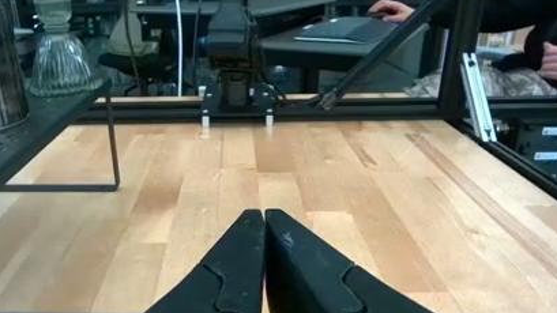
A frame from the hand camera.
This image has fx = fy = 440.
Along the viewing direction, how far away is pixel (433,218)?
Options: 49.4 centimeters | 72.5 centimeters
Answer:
49.4 centimeters
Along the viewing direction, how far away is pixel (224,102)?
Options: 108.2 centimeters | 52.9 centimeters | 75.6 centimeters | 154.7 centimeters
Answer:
75.6 centimeters
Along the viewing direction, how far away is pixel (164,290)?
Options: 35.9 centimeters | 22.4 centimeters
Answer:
35.9 centimeters
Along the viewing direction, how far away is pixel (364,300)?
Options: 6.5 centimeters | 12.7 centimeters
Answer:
6.5 centimeters
